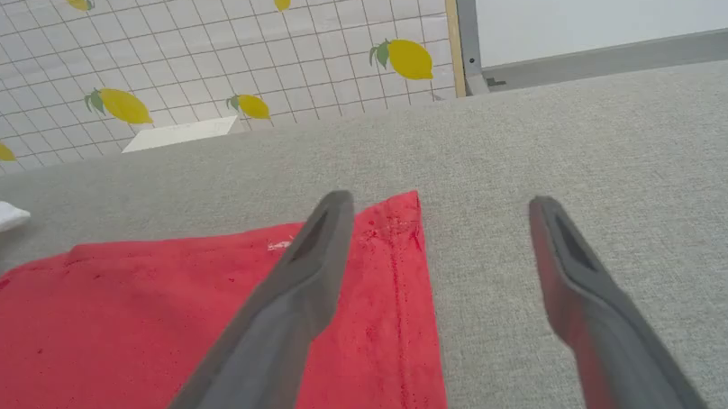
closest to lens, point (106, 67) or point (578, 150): point (578, 150)
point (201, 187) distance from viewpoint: 35cm
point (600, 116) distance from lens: 31cm
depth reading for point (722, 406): 15cm
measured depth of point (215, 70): 90cm
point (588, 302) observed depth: 8cm
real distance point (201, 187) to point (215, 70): 63cm
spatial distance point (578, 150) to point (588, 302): 23cm
